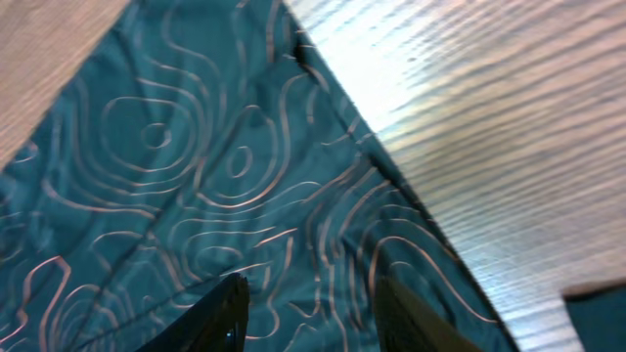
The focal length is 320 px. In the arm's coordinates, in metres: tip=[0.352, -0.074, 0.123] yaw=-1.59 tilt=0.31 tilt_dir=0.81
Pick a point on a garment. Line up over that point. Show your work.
Garment: at (201, 170)
Spot straight below the gripper: (354, 184)
Error right in the image ≈ -0.121 m
Error up in the image ≈ 0.003 m
Image right, in the arm's axes = (cos(yaw), sin(yaw)) = (cos(-1.59), sin(-1.59)) = (-0.019, -1.000)
Image up, in the arm's axes = (-sin(yaw), cos(yaw)) = (1.000, -0.019)
Move = error right * image right + error up * image up = -0.121 * (-0.019, -1.000) + 0.003 * (1.000, -0.019) = (0.005, 0.121) m
Goal = tip + move = (0.352, -0.074) + (0.005, 0.121) = (0.357, 0.047) m
Length of the move = sqrt(0.005^2 + 0.121^2) = 0.121 m
Lined up to begin with (within 0.02 m)? 0.121 >= 0.02, so no
